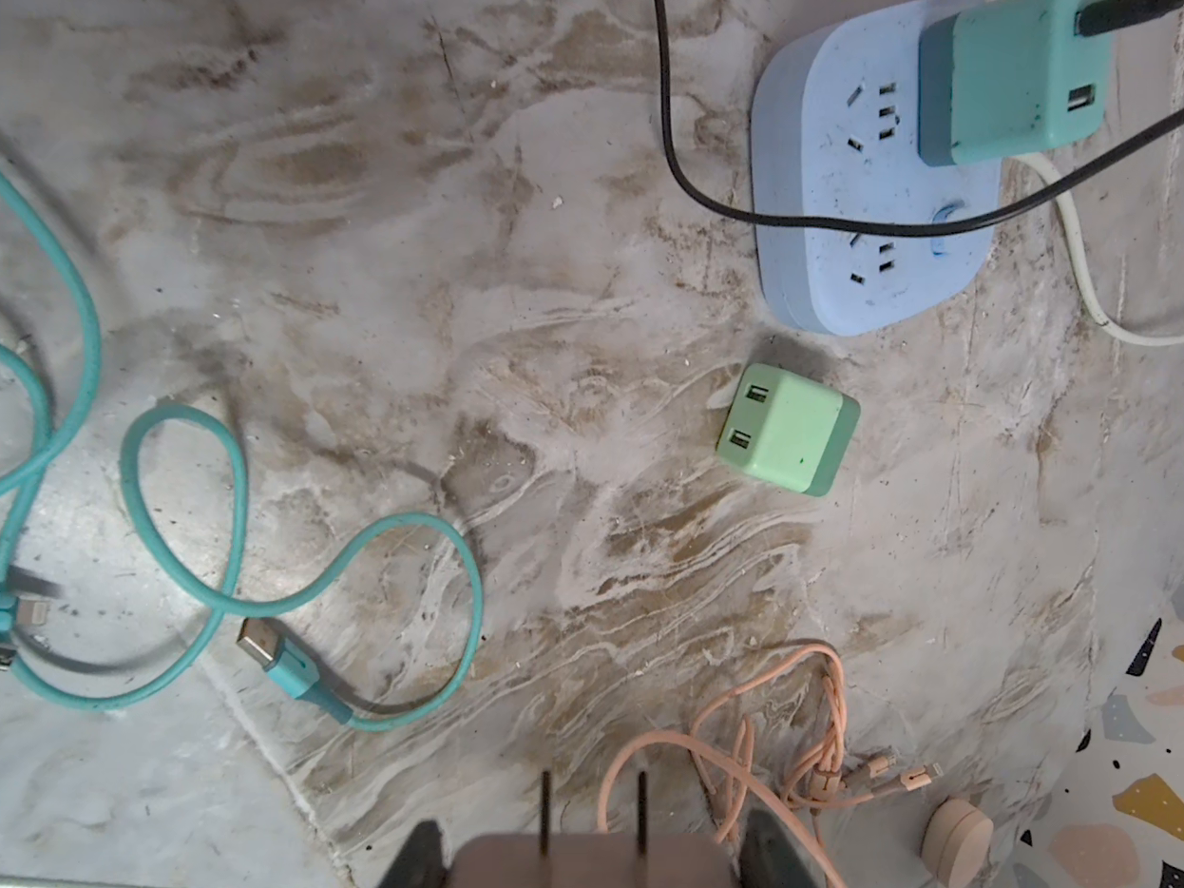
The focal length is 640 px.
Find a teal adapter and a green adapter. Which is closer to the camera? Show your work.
Teal adapter: at (1010, 75), depth ≈ 19.0 cm
Green adapter: at (787, 432), depth ≈ 24.8 cm
Comparison: 19.0 < 24.8
Answer: teal adapter
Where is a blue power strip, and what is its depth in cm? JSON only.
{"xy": [817, 170], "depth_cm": 21.2}
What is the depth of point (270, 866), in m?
0.243
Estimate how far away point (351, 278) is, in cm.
19.1
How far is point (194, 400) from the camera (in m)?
0.185
